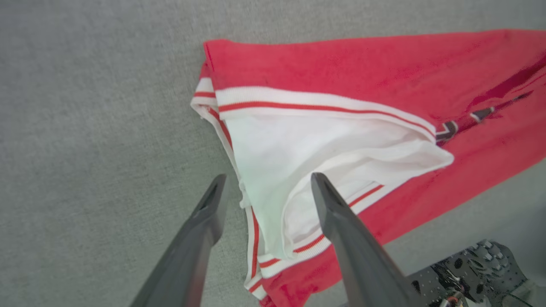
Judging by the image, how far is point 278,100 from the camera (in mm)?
147

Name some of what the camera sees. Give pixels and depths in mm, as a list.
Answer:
- white sleeve [299, 154]: 154 mm

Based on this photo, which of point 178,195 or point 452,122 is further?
point 452,122

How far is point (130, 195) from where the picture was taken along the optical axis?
0.146m

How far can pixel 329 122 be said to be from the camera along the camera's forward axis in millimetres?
159

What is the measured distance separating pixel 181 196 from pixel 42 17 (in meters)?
0.163

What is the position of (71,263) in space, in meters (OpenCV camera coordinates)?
(-0.140, 0.083, 0.140)

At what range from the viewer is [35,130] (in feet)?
0.448

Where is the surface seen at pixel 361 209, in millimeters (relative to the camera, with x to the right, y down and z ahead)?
(76, 53, 171)

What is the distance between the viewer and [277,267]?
16.5 centimetres

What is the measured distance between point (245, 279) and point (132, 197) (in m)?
0.110

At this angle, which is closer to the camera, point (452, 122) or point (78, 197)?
point (78, 197)

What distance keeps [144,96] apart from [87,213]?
0.091 meters

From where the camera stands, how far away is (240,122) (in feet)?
0.476

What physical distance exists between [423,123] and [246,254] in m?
0.187

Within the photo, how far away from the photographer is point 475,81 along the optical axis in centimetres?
19.5

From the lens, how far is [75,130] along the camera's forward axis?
14.1cm
